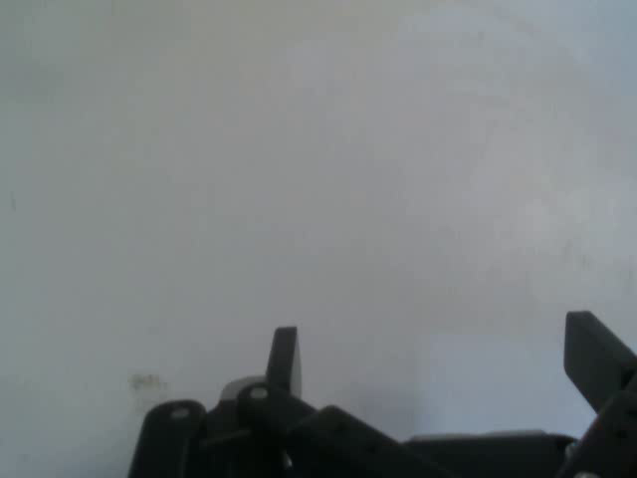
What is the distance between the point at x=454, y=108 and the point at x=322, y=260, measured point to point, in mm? 100 mm
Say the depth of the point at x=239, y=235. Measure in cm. 28.5 cm
